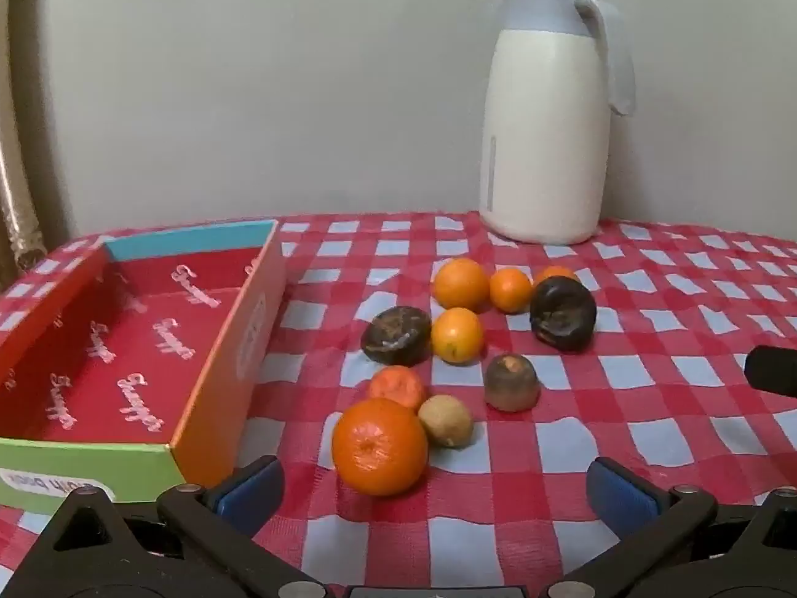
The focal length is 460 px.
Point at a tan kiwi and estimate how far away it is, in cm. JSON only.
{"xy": [445, 421], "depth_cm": 21.1}
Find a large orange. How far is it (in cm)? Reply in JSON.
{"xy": [379, 446], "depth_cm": 18.2}
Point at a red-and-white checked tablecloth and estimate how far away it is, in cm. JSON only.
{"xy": [653, 417], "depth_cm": 23.8}
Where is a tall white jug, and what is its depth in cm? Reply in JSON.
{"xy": [551, 122], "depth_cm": 36.3}
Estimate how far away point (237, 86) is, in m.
0.452
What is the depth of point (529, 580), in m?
0.162
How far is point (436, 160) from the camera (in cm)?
51.4
